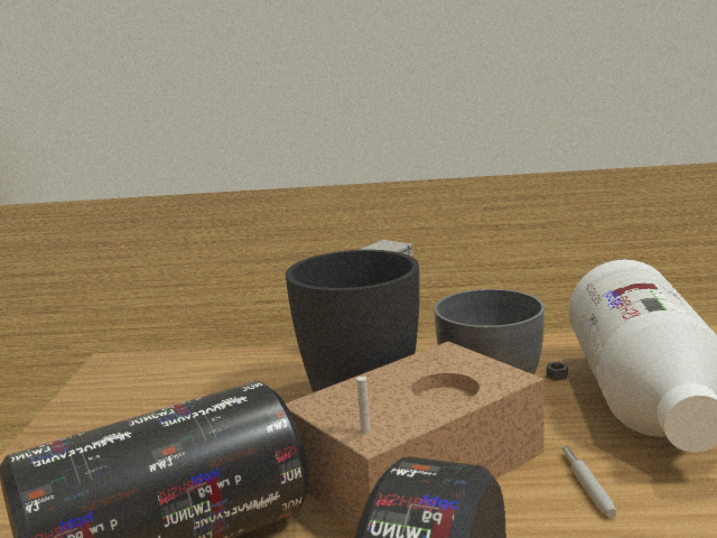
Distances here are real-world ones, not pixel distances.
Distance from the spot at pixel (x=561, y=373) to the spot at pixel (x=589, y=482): 0.128 m
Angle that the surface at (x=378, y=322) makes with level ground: 86 deg
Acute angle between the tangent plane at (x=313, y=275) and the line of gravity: 2 deg
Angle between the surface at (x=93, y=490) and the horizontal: 48 deg
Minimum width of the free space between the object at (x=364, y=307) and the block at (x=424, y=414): 0.010 m
